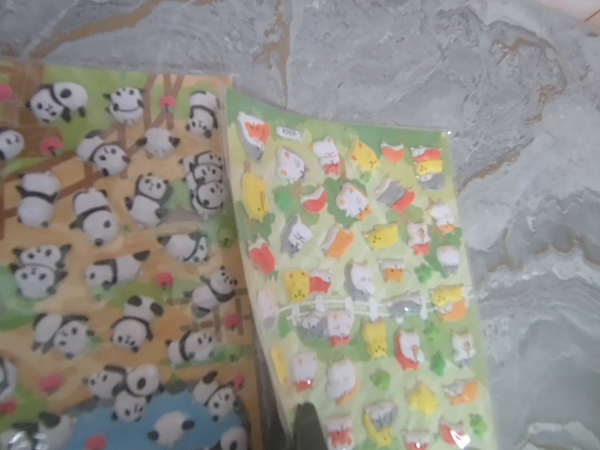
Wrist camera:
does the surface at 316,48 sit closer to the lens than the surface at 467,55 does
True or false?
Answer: true
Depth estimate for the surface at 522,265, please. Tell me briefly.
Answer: Close to 14.2 cm.
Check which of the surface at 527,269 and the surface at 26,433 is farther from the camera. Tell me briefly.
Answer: That's the surface at 527,269.
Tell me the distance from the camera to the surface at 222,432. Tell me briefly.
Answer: Depth: 9.0 cm.
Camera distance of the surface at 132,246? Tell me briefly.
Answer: The depth is 8.9 cm.
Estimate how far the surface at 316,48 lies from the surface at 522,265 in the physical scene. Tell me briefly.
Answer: Around 11.5 cm.
